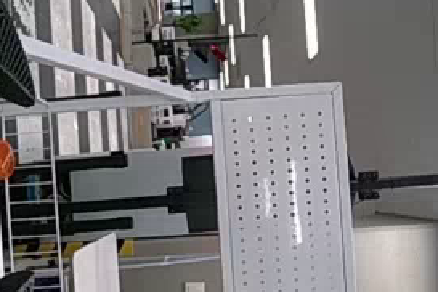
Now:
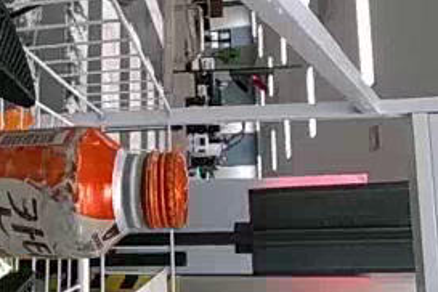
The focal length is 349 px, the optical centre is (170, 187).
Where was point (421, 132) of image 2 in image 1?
[215, 114]
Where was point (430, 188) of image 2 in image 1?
[221, 151]
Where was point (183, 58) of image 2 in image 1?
[142, 28]
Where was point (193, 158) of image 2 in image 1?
[157, 129]
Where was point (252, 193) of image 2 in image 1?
[186, 160]
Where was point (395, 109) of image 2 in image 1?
[198, 99]
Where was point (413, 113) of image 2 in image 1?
[211, 100]
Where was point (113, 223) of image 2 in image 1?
out of view
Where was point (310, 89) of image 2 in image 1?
[266, 56]
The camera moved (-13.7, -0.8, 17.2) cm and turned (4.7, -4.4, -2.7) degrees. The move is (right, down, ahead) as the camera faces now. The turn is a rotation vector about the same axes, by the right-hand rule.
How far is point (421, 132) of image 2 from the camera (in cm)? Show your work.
In image 1: (215, 114)
Lens distortion: small
Corrected for the turn = (215, 114) rotated by (-4.7, 4.4, 2.7) degrees = (245, 146)
Shift in x = 245 - 421 = -176 px
Pixels from centre = 245 - 170 = 75 px
Depth = (focal length × move right - pixels from centre × move ahead) / shift = (349 × (-13.7) - 75 × 17.2) / (-176) = (-4781.3 - 1290) / (-176) = -6071.3 / (-176) = 34.5 cm
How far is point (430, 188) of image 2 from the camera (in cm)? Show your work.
In image 1: (221, 151)
Lens distortion: small
Corrected for the turn = (221, 151) rotated by (-4.7, 4.4, 2.7) degrees = (249, 183)
Shift in x = 249 - 430 = -181 px
Pixels from centre = 249 - 170 = 79 px
Depth = (focal length × move right - pixels from centre × move ahead) / shift = (349 × (-13.7) - 79 × 17.2) / (-181) = (-4781.3 - 1358.8) / (-181) = -6140.1 / (-181) = 33.9 cm
